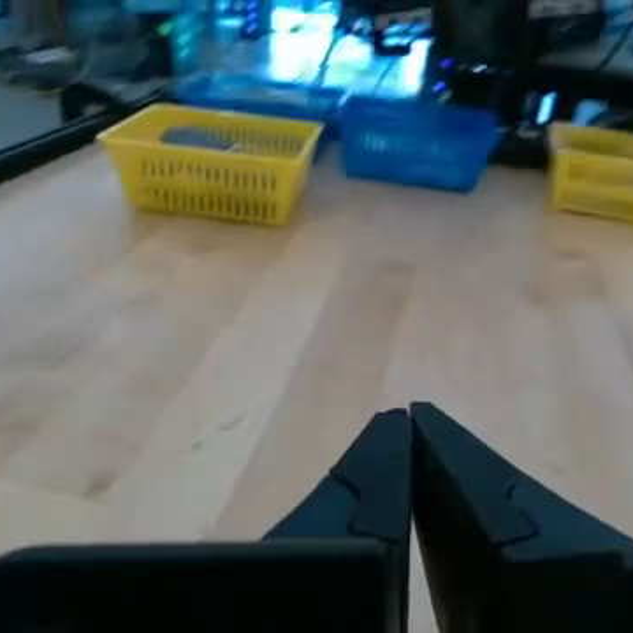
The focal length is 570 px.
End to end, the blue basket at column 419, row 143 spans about 13.7 centimeters.
